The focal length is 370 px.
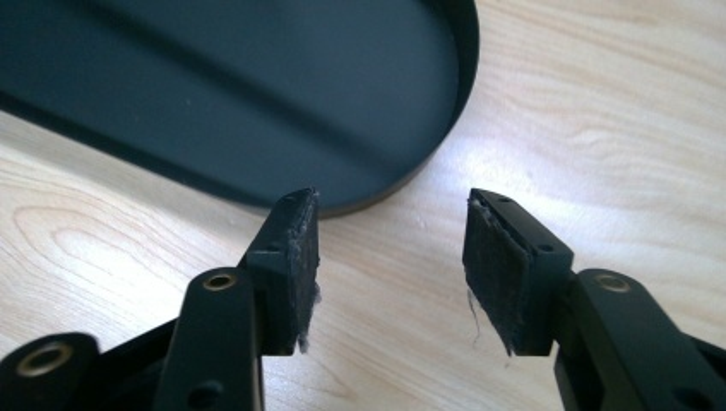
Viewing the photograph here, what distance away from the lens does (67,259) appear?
16.7 centimetres

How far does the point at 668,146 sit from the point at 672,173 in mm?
14

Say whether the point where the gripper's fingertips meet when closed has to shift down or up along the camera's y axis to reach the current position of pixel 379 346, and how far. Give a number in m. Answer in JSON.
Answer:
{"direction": "down", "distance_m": 0.053}

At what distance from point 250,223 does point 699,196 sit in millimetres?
211

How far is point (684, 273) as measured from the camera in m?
0.17

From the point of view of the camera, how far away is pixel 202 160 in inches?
6.83

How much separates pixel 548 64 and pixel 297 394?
0.20 m

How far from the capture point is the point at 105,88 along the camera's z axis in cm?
17.9

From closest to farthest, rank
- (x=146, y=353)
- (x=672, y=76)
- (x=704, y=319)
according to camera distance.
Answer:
1. (x=146, y=353)
2. (x=704, y=319)
3. (x=672, y=76)

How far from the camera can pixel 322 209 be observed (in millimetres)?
165

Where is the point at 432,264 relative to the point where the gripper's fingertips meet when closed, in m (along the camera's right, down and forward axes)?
(0.023, 0.018, 0.055)

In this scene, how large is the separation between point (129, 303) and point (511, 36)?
0.731 feet

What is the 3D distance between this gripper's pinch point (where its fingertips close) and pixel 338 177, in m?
0.07

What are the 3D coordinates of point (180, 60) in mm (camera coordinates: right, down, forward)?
(-89, -72, 182)

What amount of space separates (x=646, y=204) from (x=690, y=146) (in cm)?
3.9

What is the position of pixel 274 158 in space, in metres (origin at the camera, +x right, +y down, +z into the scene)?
(-0.040, -0.023, 0.174)

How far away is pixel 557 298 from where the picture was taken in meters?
0.07

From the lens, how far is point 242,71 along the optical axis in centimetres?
18.1

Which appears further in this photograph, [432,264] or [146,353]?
[432,264]

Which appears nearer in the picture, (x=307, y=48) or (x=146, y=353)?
(x=146, y=353)

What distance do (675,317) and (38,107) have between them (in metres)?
0.31

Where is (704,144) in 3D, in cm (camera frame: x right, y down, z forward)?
(16.7, -3.0, 18.0)

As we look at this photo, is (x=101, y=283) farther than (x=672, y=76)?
No

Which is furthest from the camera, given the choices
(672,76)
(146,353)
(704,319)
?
(672,76)

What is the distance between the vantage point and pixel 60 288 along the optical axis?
16.4cm

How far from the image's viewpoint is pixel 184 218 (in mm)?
170

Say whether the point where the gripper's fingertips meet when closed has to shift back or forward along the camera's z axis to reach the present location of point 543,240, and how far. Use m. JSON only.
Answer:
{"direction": "back", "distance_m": 0.036}
